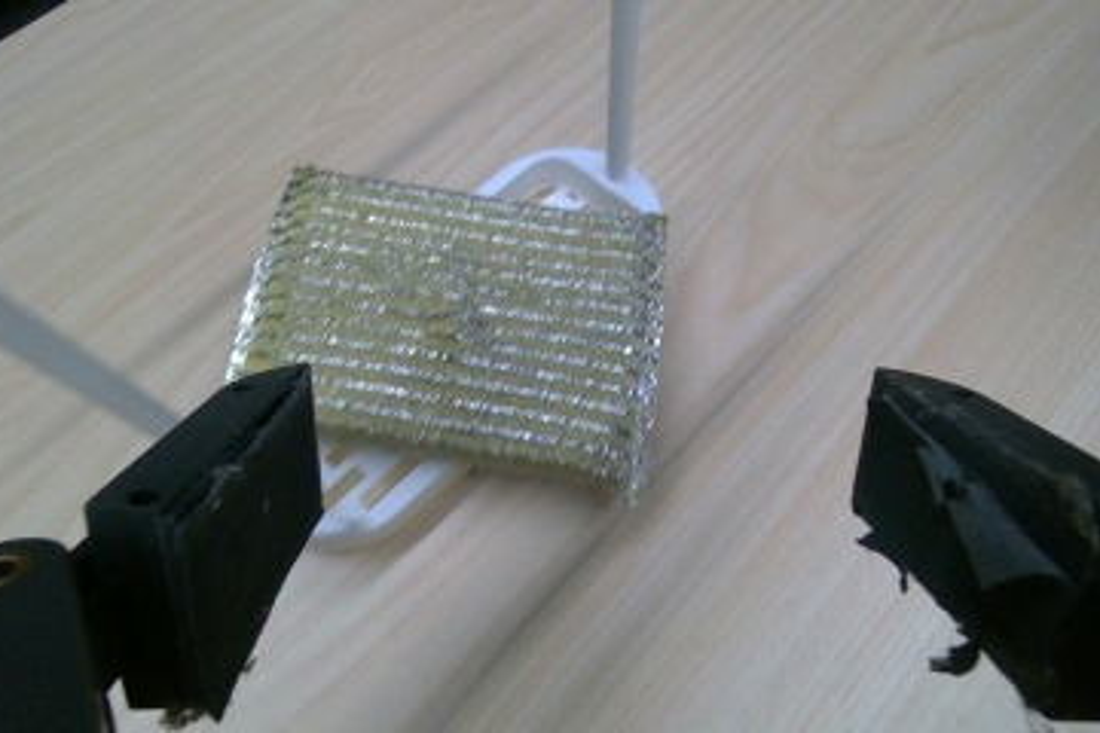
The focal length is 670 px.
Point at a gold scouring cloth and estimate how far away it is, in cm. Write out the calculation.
Pixel: (469, 306)
Edges: (245, 302), (659, 359)
Apparent size = sqrt((659 - 245)**2 + (359 - 302)**2) = 418 px
Real size ~ 12.6 cm
Distance = focal length * real size / apparent size = 670 * 12.6 / 418 = 20.2 cm
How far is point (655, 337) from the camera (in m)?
0.199
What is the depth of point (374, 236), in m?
0.205
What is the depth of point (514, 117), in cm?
27.7
